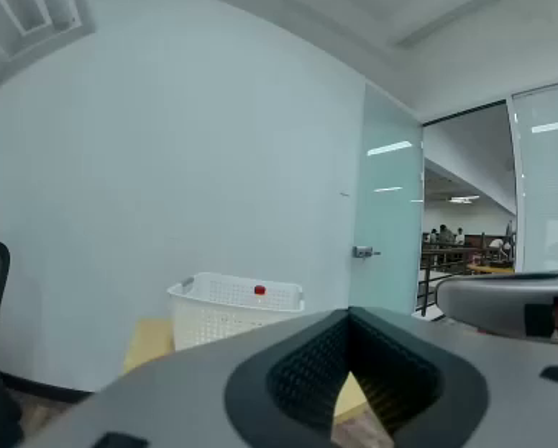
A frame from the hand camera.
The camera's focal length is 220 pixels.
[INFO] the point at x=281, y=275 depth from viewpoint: 135.8 centimetres
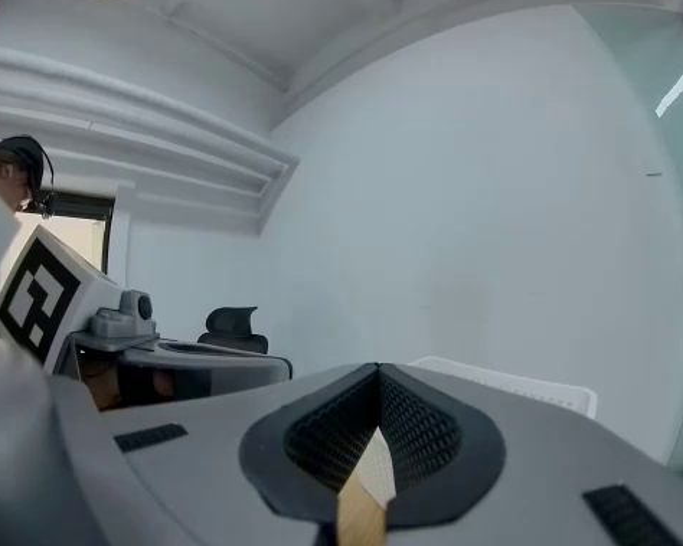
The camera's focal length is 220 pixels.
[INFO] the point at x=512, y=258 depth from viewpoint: 65.4 centimetres
